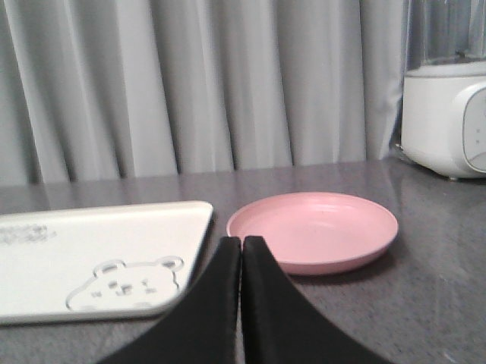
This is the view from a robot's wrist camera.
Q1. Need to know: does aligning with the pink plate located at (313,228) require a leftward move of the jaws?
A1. no

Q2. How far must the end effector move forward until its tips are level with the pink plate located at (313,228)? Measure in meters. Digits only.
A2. 0.324

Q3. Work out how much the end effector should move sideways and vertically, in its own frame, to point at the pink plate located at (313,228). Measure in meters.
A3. right: 0.095 / down: 0.175

